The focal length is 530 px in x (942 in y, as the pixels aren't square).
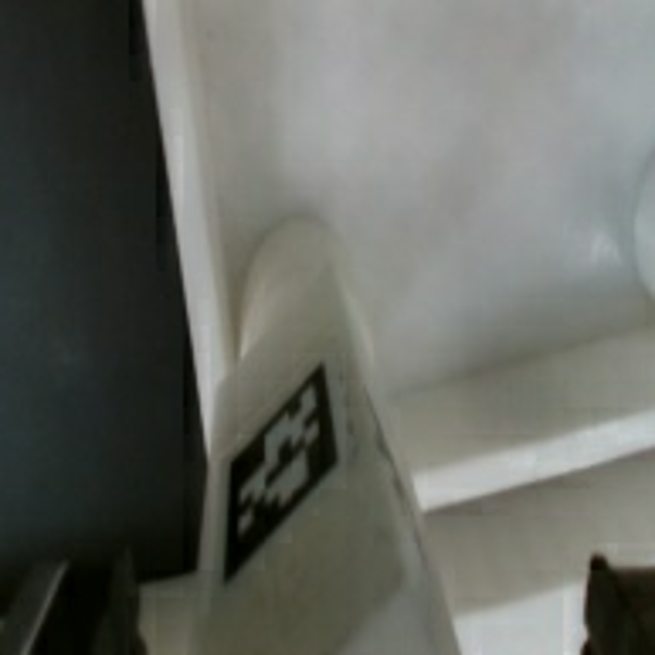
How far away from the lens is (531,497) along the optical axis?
0.170m

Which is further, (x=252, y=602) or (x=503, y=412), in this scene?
(x=503, y=412)

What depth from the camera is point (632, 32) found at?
147 mm

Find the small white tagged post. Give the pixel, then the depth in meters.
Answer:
(307,456), 0.086 meters

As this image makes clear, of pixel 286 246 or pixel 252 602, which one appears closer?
pixel 252 602

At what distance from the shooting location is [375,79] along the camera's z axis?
14.1 centimetres

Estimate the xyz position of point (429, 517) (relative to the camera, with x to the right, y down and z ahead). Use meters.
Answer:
(0.032, 0.033, 0.167)

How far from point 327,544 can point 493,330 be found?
103 mm

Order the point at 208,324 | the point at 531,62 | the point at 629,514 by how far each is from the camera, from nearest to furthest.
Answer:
the point at 208,324 < the point at 531,62 < the point at 629,514

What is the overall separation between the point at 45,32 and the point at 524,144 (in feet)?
0.413

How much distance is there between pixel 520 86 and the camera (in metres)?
0.146

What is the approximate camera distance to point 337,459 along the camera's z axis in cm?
8.1

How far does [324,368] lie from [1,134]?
95 mm

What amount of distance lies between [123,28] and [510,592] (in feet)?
0.439

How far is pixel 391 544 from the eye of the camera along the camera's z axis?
0.066m

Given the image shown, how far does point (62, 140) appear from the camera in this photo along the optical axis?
5.38 inches

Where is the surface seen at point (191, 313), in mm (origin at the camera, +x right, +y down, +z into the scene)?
(-31, -2, 120)

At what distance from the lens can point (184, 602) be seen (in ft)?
0.533
